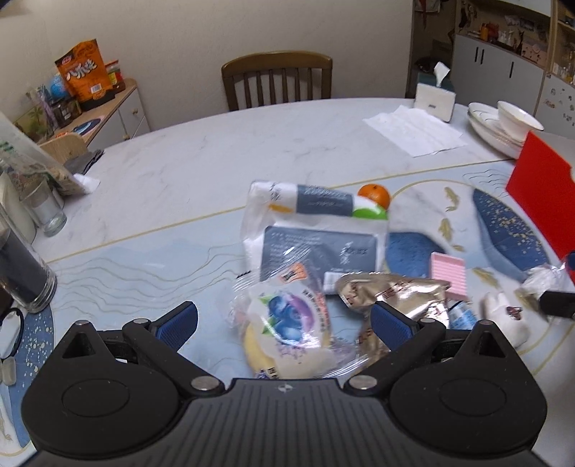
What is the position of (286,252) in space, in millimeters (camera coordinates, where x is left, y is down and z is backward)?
(-1, 10, -208)

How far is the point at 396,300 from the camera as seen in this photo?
0.170m

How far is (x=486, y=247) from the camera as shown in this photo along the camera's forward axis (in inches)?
9.53

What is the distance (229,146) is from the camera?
1.332 ft

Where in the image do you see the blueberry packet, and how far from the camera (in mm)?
(288, 323), 158 mm

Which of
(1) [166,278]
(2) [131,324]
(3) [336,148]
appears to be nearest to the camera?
(2) [131,324]

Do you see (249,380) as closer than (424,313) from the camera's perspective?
Yes

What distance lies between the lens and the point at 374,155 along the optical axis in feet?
1.206

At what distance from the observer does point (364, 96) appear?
1.179m

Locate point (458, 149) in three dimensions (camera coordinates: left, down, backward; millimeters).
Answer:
(-306, -160, -386)

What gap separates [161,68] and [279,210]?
41.41 inches

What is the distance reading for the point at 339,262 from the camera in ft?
0.690

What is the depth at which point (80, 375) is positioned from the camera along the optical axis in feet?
0.164

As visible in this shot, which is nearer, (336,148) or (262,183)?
(262,183)

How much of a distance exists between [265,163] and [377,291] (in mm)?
250

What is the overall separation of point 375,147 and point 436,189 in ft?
0.397

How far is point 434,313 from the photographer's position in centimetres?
15.8

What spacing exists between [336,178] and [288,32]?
955mm

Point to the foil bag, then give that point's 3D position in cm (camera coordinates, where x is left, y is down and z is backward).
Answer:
(391, 291), at (-7.4, 3.6, -17.5)
